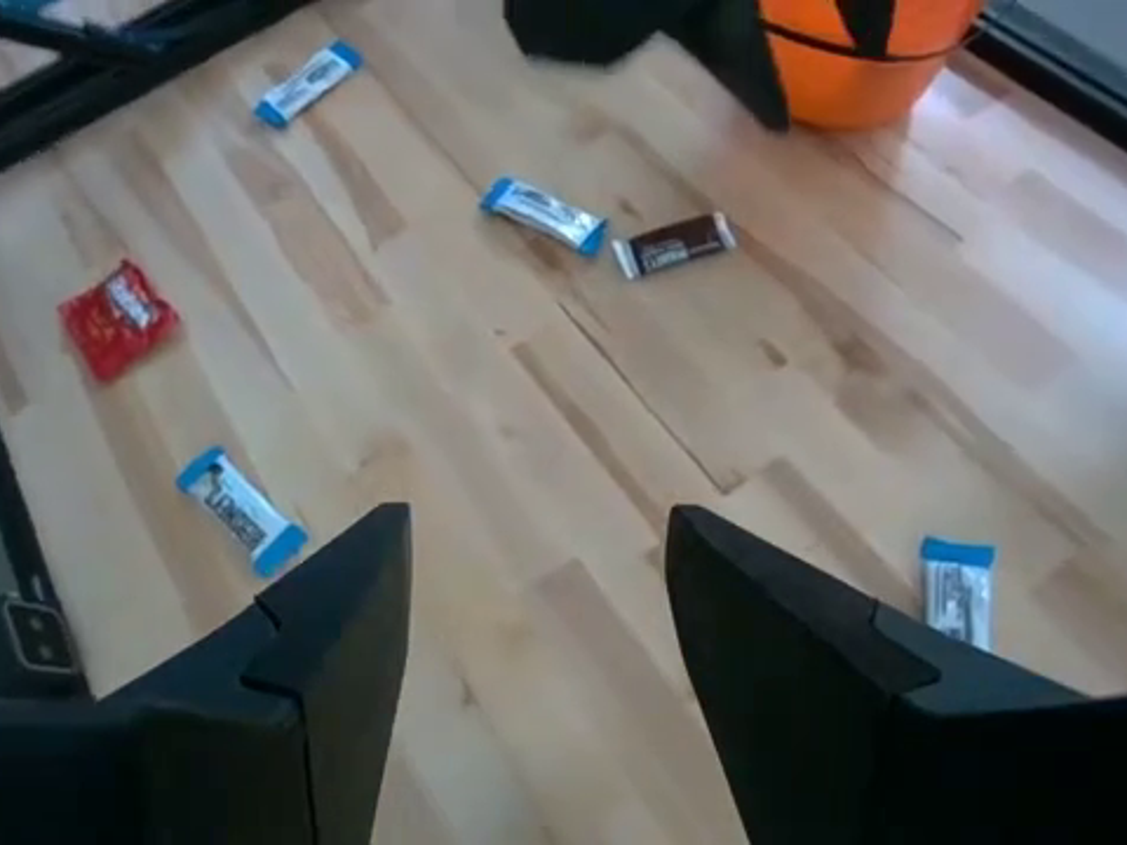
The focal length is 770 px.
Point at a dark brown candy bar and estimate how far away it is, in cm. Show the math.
Pixel: (703, 235)
Endpoints: (619, 261), (728, 230)
Size in pixels = √((728 - 619)² + (261 - 230)²) = 113 px
Physical size ≈ 7.4 cm
Depth = focal length × physical size / size in pixels = 770 × 7.4 / 113 = 50.4 cm
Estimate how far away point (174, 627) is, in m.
0.452
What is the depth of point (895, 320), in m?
0.469
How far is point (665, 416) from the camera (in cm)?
46.5
